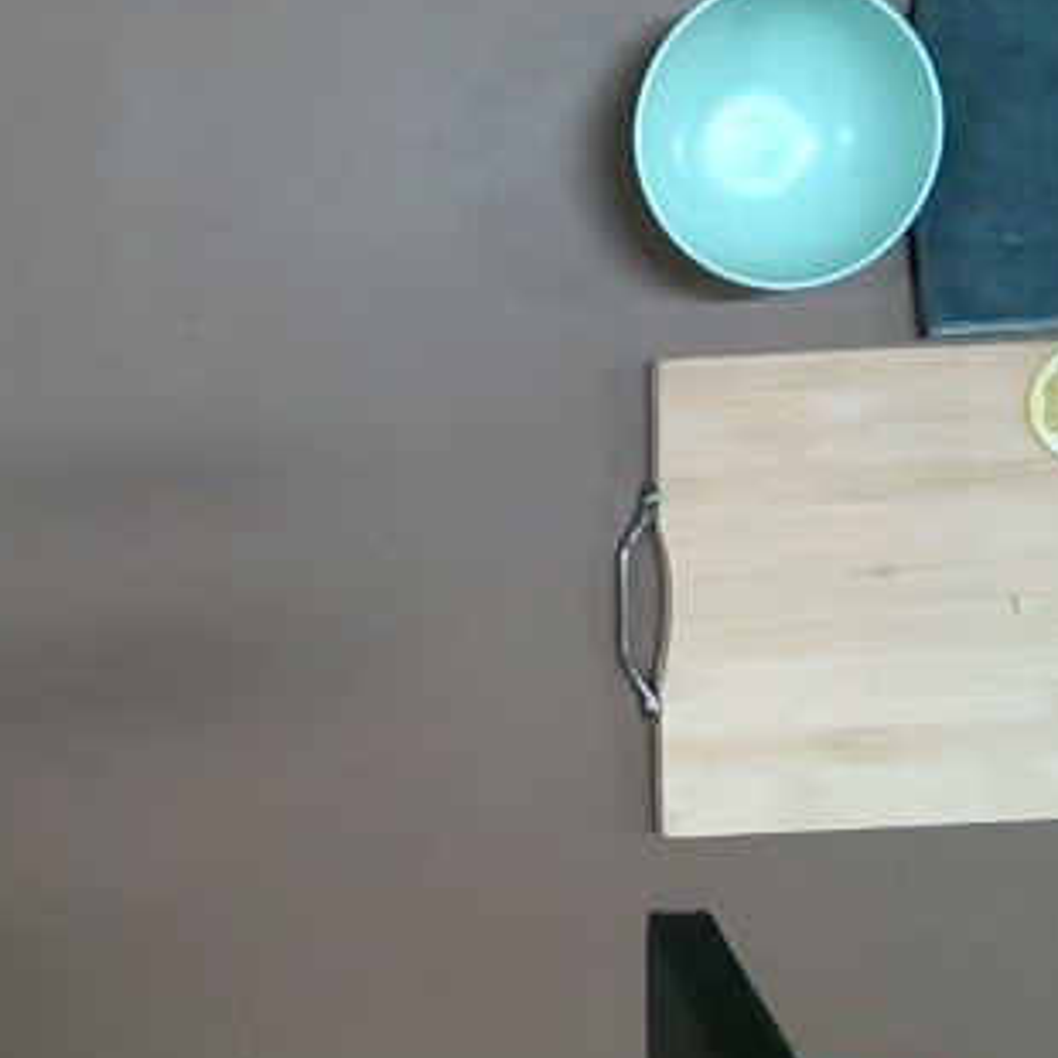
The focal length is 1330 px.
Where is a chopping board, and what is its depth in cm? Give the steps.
Location: (906, 612)
Opposite edges: (993, 342), (998, 820)
Apparent size = √((998 - 993)² + (820 - 342)²) = 478 px
True size ≈ 23.7 cm
Depth = focal length · true size / apparent size = 1330 · 23.7 / 478 = 65.9 cm
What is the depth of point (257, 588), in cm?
64.0
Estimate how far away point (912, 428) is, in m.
0.622
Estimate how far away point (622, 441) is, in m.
0.631
